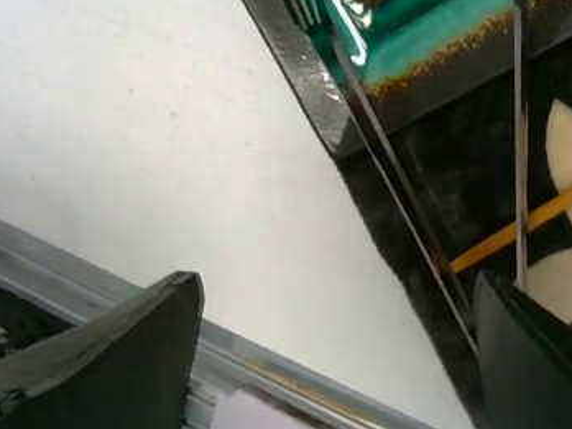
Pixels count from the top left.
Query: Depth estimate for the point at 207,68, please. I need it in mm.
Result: 397
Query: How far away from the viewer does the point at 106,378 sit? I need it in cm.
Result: 9.9
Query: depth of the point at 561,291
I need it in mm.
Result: 320
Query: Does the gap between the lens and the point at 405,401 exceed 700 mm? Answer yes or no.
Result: no
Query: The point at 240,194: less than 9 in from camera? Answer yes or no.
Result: no
